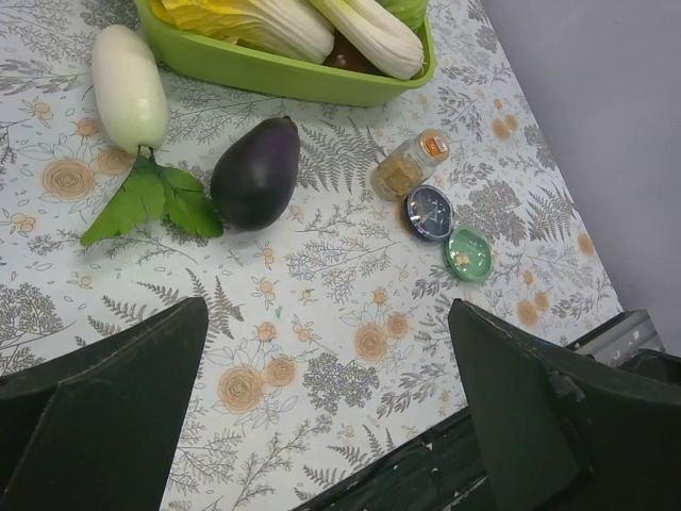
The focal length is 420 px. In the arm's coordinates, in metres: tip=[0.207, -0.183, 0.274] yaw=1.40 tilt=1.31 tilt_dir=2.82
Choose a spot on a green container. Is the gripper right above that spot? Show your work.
Green container: pixel (195, 55)
Spot straight below the gripper: (189, 378)
Gap right in the picture ≈ -0.045 m
Gap up in the picture ≈ 0.289 m
Picture right, in the arm's axes = (cos(yaw), sin(yaw)) = (cos(1.40), sin(1.40)) = (0.170, 0.985)
Picture up, in the arm's axes = (-sin(yaw), cos(yaw)) = (-0.985, 0.170)
Move = gap right × picture right + gap up × picture up = -0.045 × (0.170, 0.985) + 0.289 × (-0.985, 0.170) = (-0.292, 0.005) m
New position = tip + move = (0.207, -0.183) + (-0.292, 0.005) = (-0.085, -0.178) m
Length of the move = √((-0.292)² + 0.005²) = 0.292 m
Lined up (within 0.02 m)? 0.292 ≥ 0.02, so no
